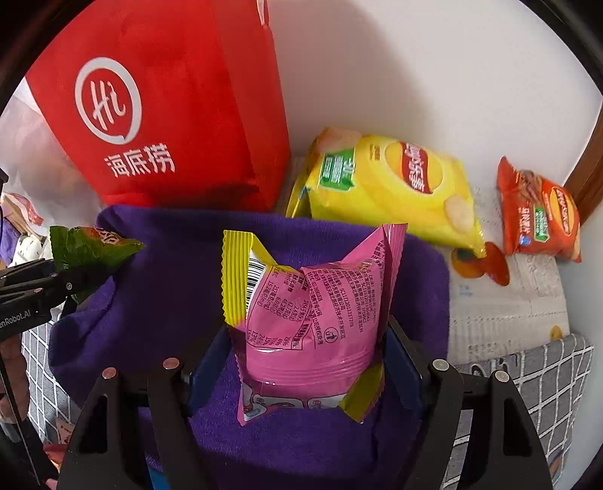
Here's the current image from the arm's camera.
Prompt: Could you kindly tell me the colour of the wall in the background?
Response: The wall is white.

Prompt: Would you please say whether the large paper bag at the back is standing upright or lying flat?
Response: The large paper bag is standing upright.

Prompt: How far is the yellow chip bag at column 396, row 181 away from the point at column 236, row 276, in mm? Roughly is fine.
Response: 159

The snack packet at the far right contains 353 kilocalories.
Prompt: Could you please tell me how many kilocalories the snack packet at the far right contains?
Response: 353 kilocalories

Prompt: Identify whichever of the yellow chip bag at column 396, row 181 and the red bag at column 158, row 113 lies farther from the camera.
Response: yellow chip bag

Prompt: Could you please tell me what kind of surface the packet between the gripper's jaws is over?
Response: A purple cloth

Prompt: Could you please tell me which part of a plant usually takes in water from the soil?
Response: The roots

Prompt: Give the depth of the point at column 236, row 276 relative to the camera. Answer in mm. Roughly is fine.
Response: 92

